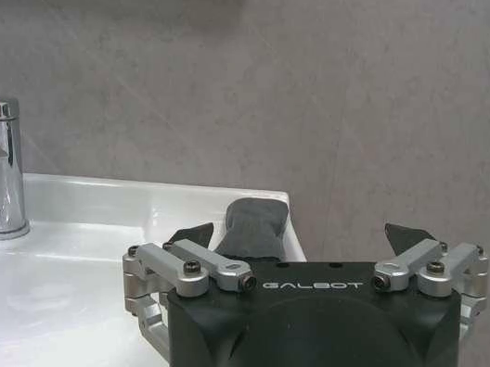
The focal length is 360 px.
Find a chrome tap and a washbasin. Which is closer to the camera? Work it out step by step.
Chrome tap: at (9, 223), depth ≈ 48.7 cm
Washbasin: at (57, 290), depth ≈ 44.2 cm
Comparison: 44.2 < 48.7
Answer: washbasin
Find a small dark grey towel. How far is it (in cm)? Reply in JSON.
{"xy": [254, 221], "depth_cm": 48.8}
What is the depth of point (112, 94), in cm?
54.6
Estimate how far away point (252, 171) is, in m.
0.61
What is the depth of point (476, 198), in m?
0.67
